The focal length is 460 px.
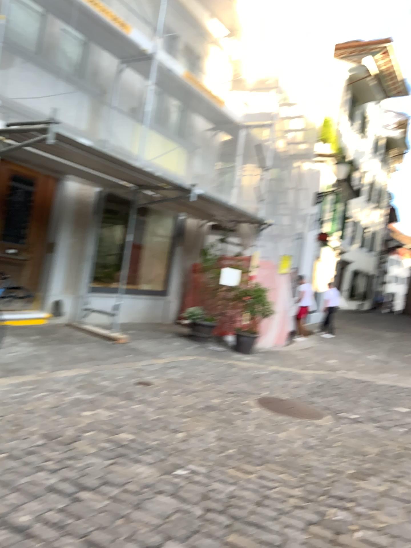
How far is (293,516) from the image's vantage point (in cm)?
255

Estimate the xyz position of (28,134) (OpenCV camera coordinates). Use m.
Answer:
(-1.70, -1.28, 4.39)

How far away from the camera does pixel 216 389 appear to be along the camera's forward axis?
496 cm

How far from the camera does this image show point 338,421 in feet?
14.1

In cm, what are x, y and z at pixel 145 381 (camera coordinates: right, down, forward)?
(-63, 121, 490)

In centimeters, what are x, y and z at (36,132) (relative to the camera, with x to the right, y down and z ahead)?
(-164, -132, 445)

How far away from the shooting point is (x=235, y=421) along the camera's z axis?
4.00 m

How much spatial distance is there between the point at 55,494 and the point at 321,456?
197cm

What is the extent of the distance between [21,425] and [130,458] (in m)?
0.89

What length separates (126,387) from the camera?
15.0 ft

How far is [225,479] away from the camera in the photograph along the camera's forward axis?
2873 millimetres

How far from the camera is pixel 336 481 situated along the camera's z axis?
304cm

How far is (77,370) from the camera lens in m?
4.90

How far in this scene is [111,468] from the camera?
281 cm

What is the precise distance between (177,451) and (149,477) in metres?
0.46
